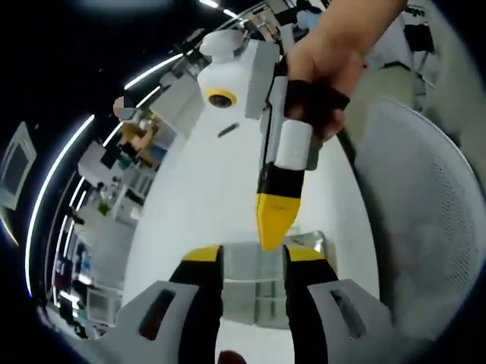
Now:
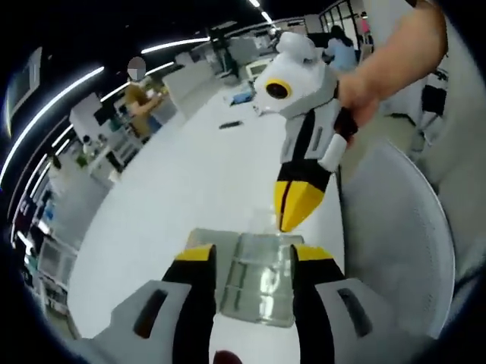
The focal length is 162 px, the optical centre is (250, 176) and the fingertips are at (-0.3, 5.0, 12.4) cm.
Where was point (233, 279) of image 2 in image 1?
[262, 289]
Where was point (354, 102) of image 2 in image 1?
[318, 69]
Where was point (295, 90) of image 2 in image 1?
[237, 92]
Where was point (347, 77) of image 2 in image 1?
[299, 45]
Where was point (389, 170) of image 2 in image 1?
[397, 130]
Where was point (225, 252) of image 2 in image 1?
[248, 262]
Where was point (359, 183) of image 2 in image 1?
[369, 153]
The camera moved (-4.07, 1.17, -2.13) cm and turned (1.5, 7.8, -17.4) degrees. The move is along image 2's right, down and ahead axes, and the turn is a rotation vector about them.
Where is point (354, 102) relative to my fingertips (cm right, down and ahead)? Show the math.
In image 1: (318, 69)
Lens distortion: too large to triangulate
Depth by eye ~ 13.6 cm
Right of the camera ~ 11.4 cm
Down from the camera ~ -8.1 cm
From the fingertips = (right, down, depth) - fingertips = (11.4, -8.1, 13.6) - (-0.3, 5.0, 12.4) = (11.7, -13.1, 1.2) cm
If I closed now, would that point be between the fingertips? no
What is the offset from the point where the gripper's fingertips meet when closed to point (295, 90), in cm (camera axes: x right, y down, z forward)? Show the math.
In image 1: (237, 92)
Lens distortion: too large to triangulate
Depth by eye ~ 13.3 cm
Right of the camera ~ 4.3 cm
Down from the camera ~ -8.1 cm
From the fingertips = (right, down, depth) - fingertips = (4.3, -8.1, 13.3) - (-0.3, 5.0, 12.4) = (4.6, -13.1, 0.9) cm
If I closed now, would that point be between the fingertips? no
